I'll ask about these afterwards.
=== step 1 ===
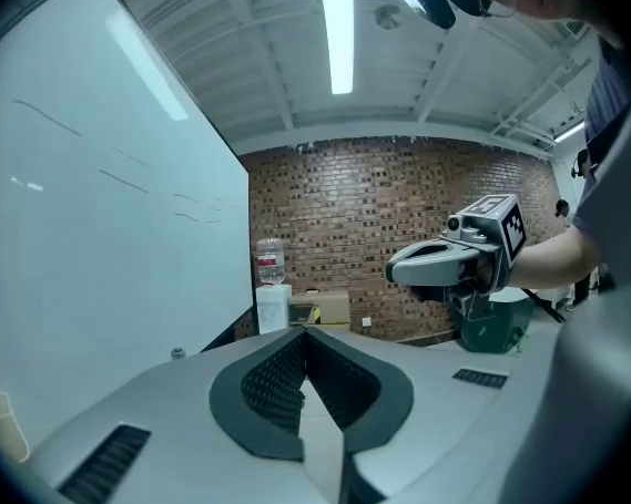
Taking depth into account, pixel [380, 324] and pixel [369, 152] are 6.3ft apart.
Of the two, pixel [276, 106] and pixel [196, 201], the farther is pixel [276, 106].
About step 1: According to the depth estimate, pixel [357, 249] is 5.6ft from the camera.
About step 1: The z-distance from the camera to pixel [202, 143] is 1.6ft.
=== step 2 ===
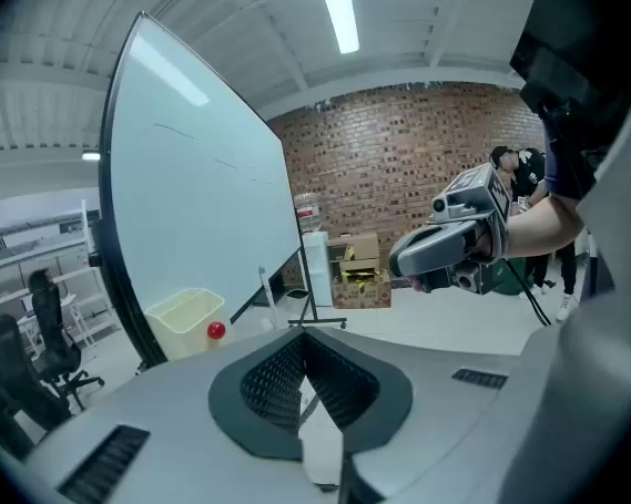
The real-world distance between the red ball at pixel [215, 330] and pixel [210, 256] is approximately 0.7ft.
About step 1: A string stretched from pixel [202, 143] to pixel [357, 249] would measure 5.1ft.
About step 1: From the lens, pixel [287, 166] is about 5.8ft away.
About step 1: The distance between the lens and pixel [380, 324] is 5.5ft.
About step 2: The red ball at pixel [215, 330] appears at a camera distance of 0.8ft.
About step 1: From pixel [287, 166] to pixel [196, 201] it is 5.1ft.
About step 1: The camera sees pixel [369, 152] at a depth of 5.6ft.
